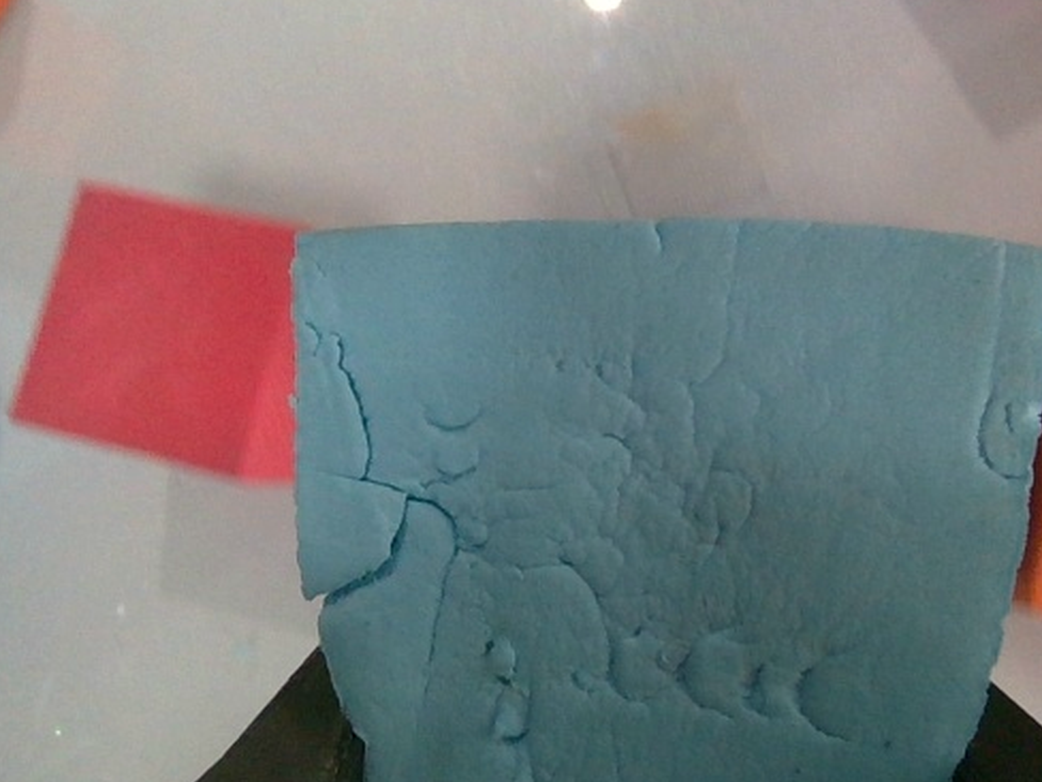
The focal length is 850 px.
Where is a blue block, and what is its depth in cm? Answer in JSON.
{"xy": [662, 498], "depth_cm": 6.8}
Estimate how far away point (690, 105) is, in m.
0.245
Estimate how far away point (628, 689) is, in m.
0.068
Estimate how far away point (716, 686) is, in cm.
6.8
